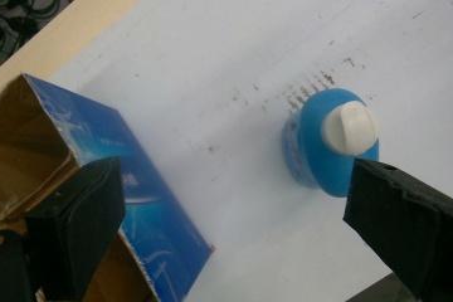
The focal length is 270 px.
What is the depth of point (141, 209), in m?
0.27
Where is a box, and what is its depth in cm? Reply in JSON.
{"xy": [42, 131], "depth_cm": 34.0}
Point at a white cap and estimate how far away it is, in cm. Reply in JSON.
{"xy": [350, 126], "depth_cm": 16.3}
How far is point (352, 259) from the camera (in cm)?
34.2
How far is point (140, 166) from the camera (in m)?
0.34
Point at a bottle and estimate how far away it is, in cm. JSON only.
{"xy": [331, 130], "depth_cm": 17.2}
